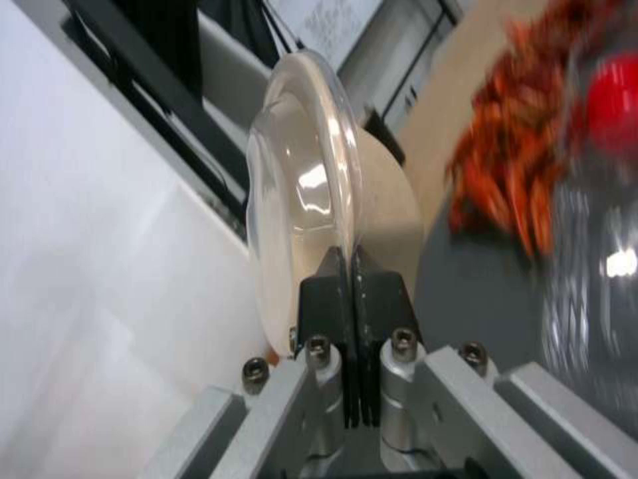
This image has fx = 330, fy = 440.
Operator: How far does the camera sit from the surface at (194, 344)?
a. 18.3 inches b. 9.3 inches
Robot: a
Operator: Which one's further back, the surface at (66, 333) or the surface at (623, 263)?
a. the surface at (623, 263) b. the surface at (66, 333)
Robot: b
Operator: How far is the surface at (62, 49) from me, looking through this camera?
a. 25.1 inches b. 15.8 inches
Robot: b
Operator: Tell me the distance from the viewpoint to the surface at (579, 295).
a. 12.5 inches b. 5.2 inches c. 3.4 inches d. 8.1 inches
Robot: b
Operator: Find the depth of the surface at (73, 162).
a. 16.2 inches b. 7.7 inches
Robot: a
